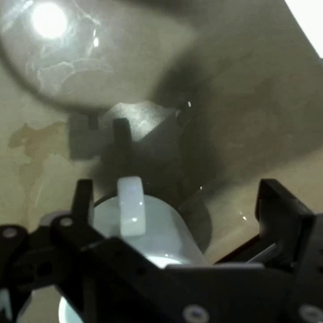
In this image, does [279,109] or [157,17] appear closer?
[157,17]

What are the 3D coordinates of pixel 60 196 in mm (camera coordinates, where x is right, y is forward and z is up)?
(-71, 224, -25)

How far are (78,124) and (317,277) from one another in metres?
0.156

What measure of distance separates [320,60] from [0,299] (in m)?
0.209

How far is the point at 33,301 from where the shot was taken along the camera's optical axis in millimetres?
268

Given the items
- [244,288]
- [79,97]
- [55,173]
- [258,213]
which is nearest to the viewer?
[244,288]

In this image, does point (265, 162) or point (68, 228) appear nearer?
point (68, 228)

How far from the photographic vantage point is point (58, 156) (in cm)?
21.0

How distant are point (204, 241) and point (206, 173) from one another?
0.200 feet

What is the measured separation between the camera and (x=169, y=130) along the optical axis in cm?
21.4

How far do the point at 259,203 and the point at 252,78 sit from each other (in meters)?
0.079

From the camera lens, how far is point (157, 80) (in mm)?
199

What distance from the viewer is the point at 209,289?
0.287 ft

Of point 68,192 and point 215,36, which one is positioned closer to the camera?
point 215,36

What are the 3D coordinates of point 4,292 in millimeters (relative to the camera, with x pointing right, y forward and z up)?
(-41, 81, -34)

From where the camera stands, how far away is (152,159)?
22.2 centimetres

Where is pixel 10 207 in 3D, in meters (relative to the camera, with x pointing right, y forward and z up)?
(-0.107, 0.222, -0.032)

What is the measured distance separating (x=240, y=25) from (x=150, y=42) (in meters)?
0.051

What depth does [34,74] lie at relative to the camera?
7.29 inches

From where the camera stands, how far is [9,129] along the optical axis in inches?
7.76

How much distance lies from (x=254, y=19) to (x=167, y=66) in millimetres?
53

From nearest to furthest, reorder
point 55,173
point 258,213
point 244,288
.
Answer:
point 244,288, point 258,213, point 55,173

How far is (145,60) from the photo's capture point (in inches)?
7.58
